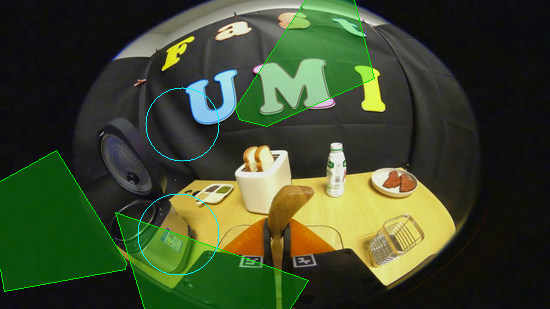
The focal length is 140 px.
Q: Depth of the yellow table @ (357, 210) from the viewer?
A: 31.9 cm.
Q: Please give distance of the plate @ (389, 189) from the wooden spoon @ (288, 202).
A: 47.6 cm.
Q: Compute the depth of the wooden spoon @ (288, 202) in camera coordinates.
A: 9.4 cm.
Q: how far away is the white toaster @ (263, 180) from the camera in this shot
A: 34.6 cm.
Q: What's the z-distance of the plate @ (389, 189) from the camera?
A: 34.8 cm.
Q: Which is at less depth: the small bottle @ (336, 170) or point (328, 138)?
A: The small bottle @ (336, 170).
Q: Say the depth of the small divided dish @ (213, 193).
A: 52.4 cm.
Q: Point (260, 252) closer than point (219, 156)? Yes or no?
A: Yes.
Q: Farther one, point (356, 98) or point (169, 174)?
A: Point (169, 174).
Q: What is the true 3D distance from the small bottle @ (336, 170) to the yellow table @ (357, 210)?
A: 15.7 cm.
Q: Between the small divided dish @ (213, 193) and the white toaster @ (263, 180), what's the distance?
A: 31.2 cm.
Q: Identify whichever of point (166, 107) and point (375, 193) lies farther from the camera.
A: Point (166, 107).
